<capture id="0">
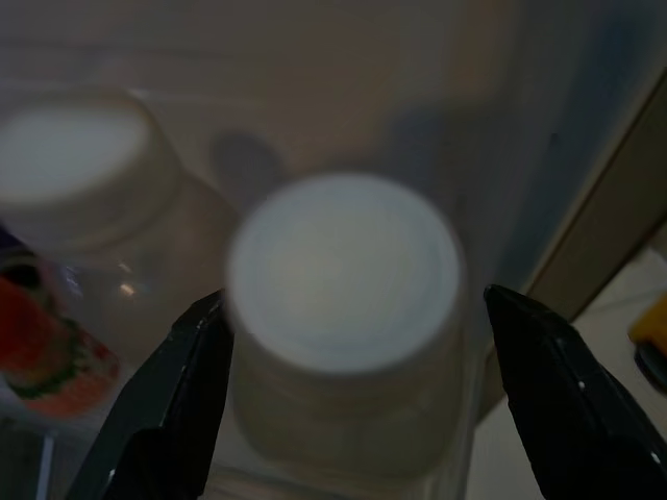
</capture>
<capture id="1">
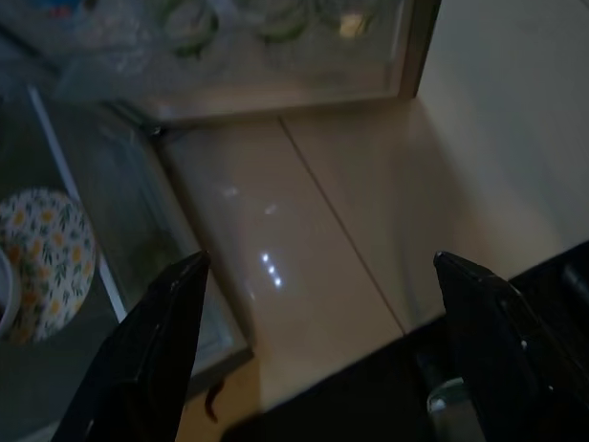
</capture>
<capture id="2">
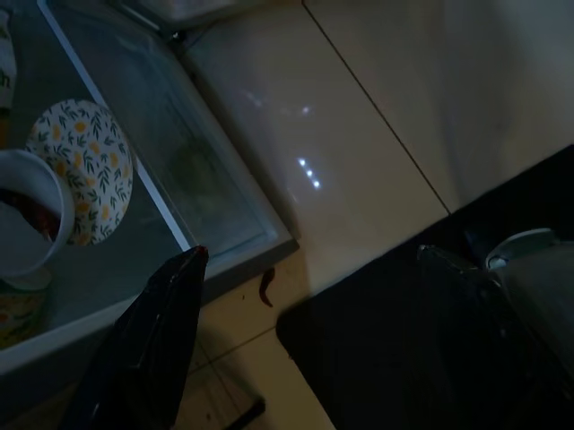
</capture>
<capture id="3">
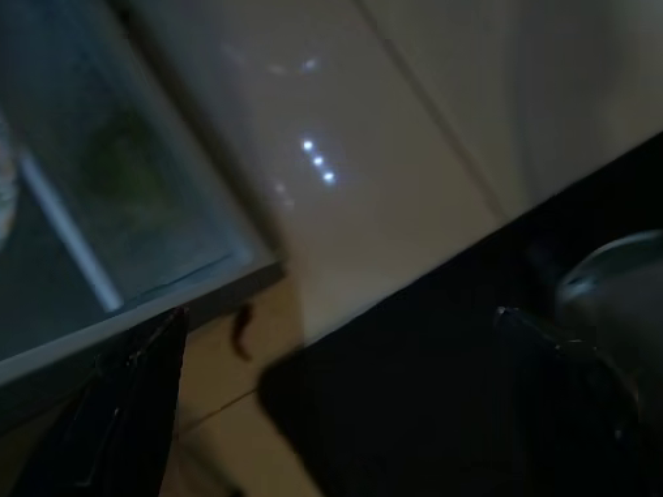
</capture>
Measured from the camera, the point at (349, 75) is 64.7 cm away.
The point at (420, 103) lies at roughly 63.2 cm from the camera.
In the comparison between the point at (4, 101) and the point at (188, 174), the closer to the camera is the point at (4, 101).
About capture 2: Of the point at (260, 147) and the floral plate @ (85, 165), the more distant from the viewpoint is the point at (260, 147).
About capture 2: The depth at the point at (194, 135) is 62.7 cm.
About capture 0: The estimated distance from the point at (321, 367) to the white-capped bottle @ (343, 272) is 1.9 cm.
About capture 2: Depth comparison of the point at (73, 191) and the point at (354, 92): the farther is the point at (354, 92).
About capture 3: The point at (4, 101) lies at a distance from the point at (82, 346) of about 22.9 cm.
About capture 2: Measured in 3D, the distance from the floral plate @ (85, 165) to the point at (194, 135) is 21.2 cm.
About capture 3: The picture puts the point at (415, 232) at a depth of 65.2 cm.
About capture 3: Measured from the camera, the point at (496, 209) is 62.7 cm away.
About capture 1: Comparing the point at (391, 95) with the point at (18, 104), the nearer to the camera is the point at (18, 104).
